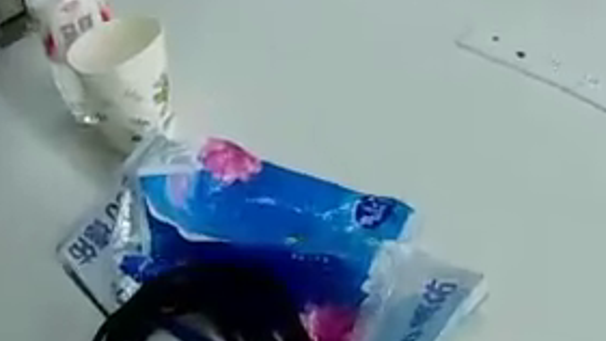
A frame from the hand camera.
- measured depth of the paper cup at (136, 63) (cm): 26
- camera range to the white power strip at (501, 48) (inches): 15
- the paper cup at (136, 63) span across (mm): 53
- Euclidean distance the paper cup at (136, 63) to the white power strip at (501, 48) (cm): 33
